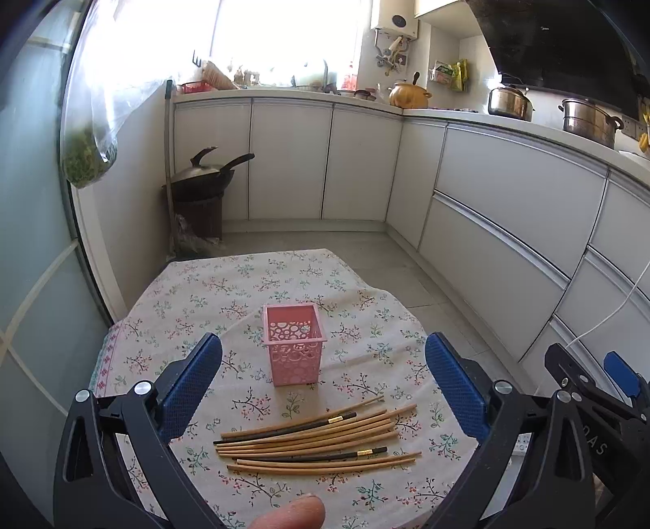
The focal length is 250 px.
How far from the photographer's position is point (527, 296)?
57.3 cm

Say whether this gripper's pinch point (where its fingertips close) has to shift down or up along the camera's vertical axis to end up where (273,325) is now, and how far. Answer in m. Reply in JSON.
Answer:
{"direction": "down", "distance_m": 0.050}

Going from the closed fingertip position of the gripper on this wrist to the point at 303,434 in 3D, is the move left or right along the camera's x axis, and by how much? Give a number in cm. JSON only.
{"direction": "left", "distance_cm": 2.7}

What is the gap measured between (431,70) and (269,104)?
112.1 centimetres

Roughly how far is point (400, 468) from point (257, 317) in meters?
0.349

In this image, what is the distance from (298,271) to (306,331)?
0.811 feet

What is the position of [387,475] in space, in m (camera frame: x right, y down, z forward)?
(0.079, 0.261, 0.224)

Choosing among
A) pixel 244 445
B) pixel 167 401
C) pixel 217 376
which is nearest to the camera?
pixel 167 401

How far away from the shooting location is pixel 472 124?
2.334ft

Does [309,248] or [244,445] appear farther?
[309,248]

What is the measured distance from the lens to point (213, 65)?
0.831 metres

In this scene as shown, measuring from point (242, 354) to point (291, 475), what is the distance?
21.3 centimetres

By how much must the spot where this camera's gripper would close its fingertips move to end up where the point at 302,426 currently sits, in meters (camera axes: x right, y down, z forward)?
(-0.028, 0.175, 0.150)

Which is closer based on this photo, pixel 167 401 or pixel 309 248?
pixel 167 401

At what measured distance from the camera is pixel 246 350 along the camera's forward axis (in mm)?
384

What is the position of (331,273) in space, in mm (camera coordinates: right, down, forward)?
(17, 17, 601)

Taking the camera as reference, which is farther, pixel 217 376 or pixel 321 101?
pixel 321 101

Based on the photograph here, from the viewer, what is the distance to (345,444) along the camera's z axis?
263mm

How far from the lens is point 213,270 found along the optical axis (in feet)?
1.803

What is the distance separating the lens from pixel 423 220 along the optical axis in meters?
1.115

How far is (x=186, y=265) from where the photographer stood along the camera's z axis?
572 millimetres

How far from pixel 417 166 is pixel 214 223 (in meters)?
1.000

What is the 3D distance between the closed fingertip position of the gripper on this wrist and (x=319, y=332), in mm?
190

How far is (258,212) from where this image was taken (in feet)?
4.221

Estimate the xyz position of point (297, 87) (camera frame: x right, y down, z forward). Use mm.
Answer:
(-178, -1149, 1314)

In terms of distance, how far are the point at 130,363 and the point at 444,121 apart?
4.192 feet

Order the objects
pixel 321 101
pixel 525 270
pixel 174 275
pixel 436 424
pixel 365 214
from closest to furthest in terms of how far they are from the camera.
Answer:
1. pixel 436 424
2. pixel 174 275
3. pixel 525 270
4. pixel 321 101
5. pixel 365 214
